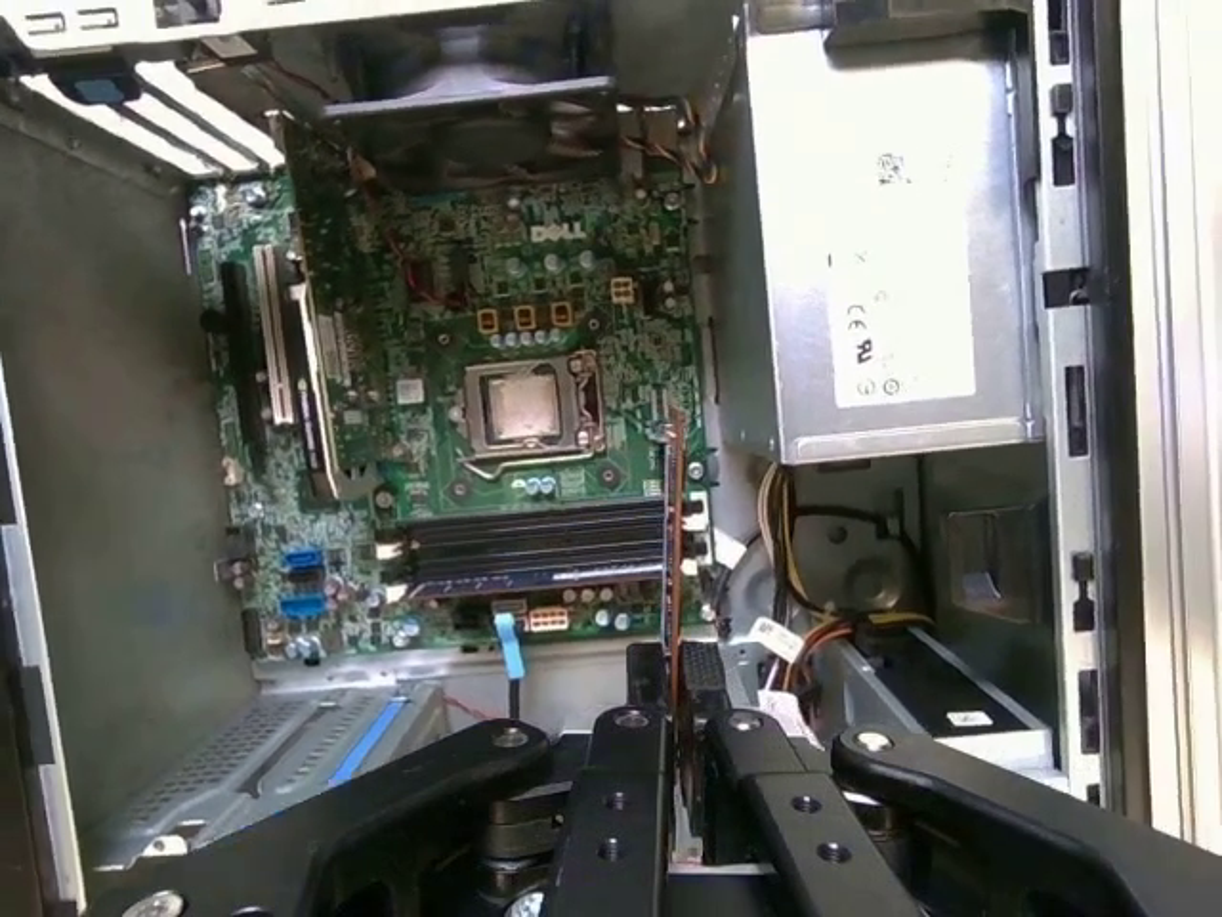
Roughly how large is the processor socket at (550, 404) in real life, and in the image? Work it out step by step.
True span ≈ 6.6 cm
Opposite edges: (467, 411), (600, 401)
Apparent span = √((600 - 467)² + (411 - 401)²) = 133 px
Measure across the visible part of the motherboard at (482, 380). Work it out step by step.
True span ≈ 24.4 cm
Opposite edges: (217, 400), (701, 364)
Apparent span = √((701 - 217)² + (400 - 364)²) = 485 px
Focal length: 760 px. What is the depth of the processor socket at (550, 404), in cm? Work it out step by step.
Distance from the camera = focal length × true span / apparent span = 760 × 6.6 / 133 = 37.7 cm
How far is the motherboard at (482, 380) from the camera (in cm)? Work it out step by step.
Distance from the camera = focal length × true span / apparent span = 760 × 24.4 / 485 = 38.2 cm
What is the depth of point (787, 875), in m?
0.076
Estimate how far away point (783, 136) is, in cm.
22.6
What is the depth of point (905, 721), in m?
0.255
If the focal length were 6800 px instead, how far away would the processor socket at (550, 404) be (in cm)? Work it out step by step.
Distance from the camera = focal length × true span / apparent span = 6800 × 6.6 / 133 = 337.4 cm
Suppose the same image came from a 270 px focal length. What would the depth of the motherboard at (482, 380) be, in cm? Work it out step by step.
Distance from the camera = focal length × true span / apparent span = 270 × 24.4 / 485 = 13.6 cm
